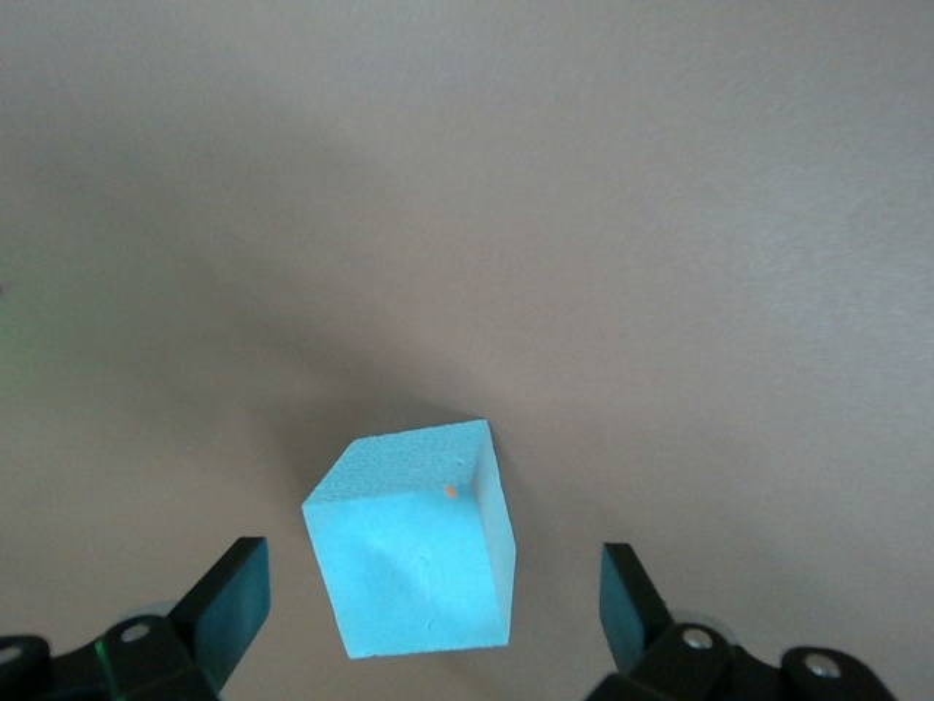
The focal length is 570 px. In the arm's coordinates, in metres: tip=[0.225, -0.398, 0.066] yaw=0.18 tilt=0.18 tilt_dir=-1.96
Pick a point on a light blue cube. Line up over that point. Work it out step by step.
Light blue cube: at (415, 548)
Where the gripper would land: (443, 544)
Gap right in the image ≈ -0.010 m
Gap up in the image ≈ -0.002 m
Image right, in the arm's axes = (cos(yaw), sin(yaw)) = (cos(0.18), sin(0.18)) = (0.984, 0.179)
Image up, in the arm's axes = (-sin(yaw), cos(yaw)) = (-0.179, 0.984)
Move = gap right × image right + gap up × image up = -0.010 × (0.984, 0.179) + (-0.002) × (-0.179, 0.984) = (-0.009, -0.004) m
Target = tip + move = (0.225, -0.398) + (-0.009, -0.004) = (0.216, -0.402) m
Length of the move = √((-0.009)² + (-0.004)²) = 0.010 m
Lined up to begin with (within 0.02 m)? 0.010 < 0.02, so yes
